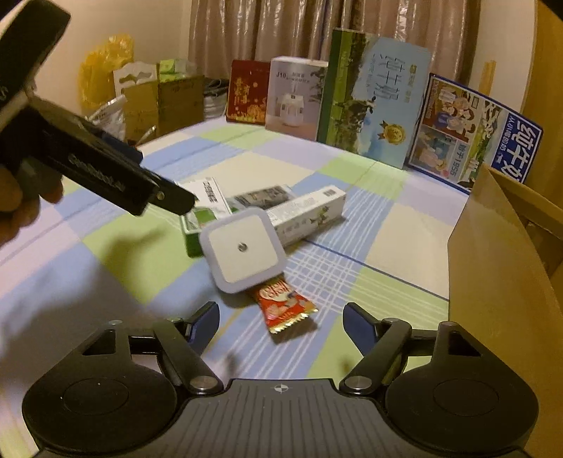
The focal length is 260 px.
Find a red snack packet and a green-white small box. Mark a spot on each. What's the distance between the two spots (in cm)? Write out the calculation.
Red snack packet: at (284, 307), depth ≈ 20.5 cm
Green-white small box: at (210, 207), depth ≈ 28.4 cm
Difference across the image ≈ 12.2 cm
Depth difference = 28.4 - 20.5 = 7.9 cm
Total distance = sqrt(difference across the image^2 + depth difference^2) = sqrt(12.2^2 + 7.9^2) = 14.5 cm
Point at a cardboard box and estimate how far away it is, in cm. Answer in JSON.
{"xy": [505, 245], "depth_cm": 14.9}
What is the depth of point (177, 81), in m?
1.024
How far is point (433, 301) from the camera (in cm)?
24.6
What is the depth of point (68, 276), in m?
0.216
